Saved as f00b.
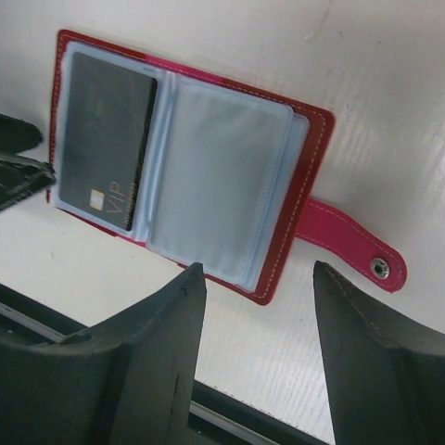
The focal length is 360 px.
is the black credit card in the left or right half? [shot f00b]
Left.
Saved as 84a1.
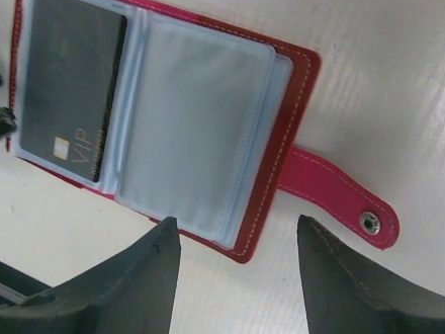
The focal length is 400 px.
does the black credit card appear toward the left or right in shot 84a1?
Left.
